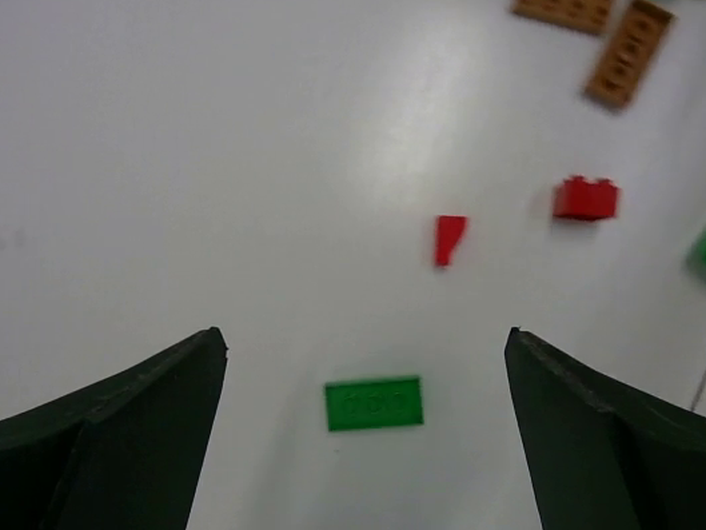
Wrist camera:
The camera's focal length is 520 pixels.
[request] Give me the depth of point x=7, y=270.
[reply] ~0.373 m
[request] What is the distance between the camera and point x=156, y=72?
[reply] ~0.362 m
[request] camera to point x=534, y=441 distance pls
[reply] ~0.120 m
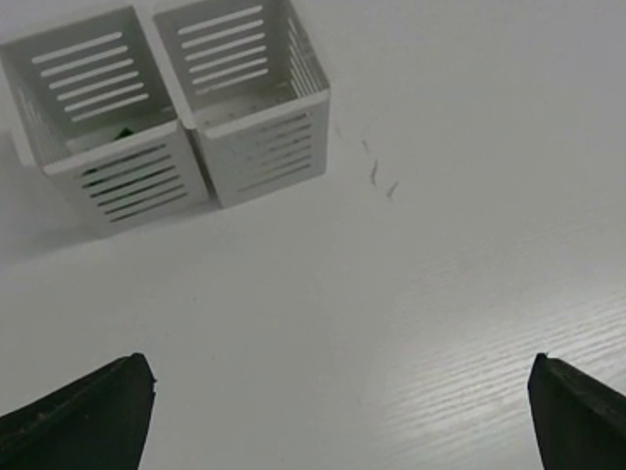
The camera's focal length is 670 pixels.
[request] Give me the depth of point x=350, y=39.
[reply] ~0.497 m
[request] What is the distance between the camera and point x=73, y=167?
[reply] ~0.343 m
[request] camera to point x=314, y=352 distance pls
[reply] ~0.416 m
